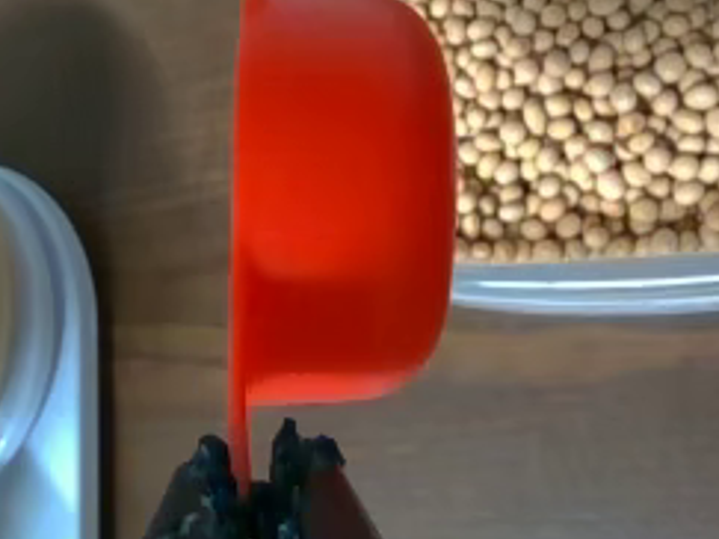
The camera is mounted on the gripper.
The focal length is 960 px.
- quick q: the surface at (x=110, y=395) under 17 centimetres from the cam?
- No.
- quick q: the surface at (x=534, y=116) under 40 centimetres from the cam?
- Yes.
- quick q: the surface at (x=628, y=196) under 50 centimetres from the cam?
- Yes.
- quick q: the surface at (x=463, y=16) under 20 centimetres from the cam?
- No.
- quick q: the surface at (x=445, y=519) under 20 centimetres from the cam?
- No.
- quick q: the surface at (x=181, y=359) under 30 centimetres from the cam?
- No.
